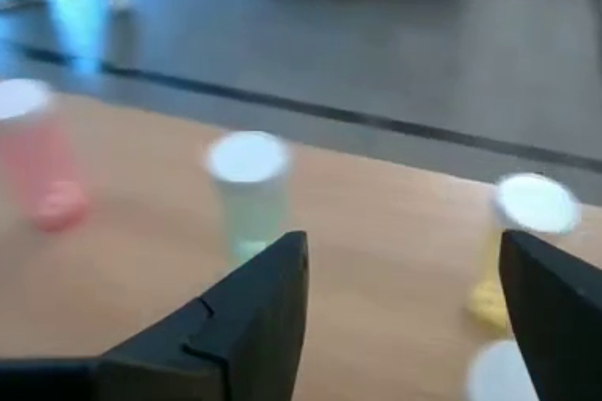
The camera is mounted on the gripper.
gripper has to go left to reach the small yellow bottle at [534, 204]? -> No
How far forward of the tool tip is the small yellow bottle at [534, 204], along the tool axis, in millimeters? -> About 51 mm along the axis.
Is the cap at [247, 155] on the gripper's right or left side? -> Left for the cap at [247, 155].
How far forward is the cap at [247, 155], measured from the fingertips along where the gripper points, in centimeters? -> Close to 6.3 cm.
